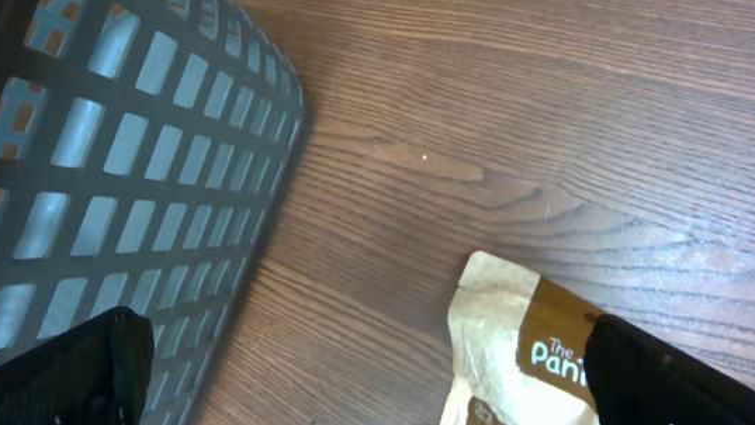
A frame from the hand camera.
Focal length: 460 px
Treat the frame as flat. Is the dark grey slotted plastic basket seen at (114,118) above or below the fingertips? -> Above
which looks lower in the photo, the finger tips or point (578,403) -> Point (578,403)
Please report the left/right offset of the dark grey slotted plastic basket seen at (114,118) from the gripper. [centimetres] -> Left by 9.6 centimetres
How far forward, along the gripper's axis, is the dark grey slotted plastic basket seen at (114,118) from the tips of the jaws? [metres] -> 0.096 metres
